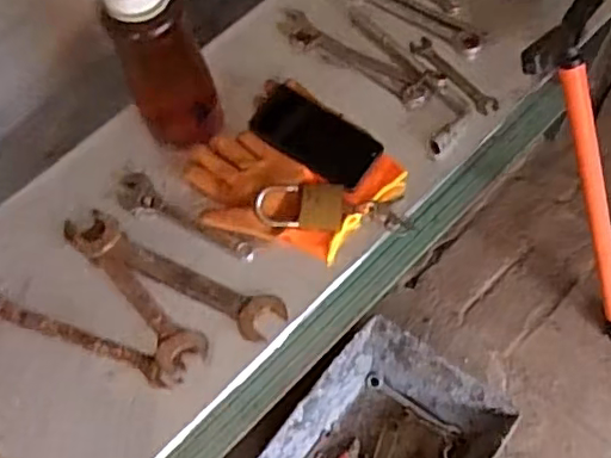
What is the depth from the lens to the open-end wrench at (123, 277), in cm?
80.8
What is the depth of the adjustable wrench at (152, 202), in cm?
84.8
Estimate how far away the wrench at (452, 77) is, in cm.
93.9
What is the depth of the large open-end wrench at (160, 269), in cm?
81.7
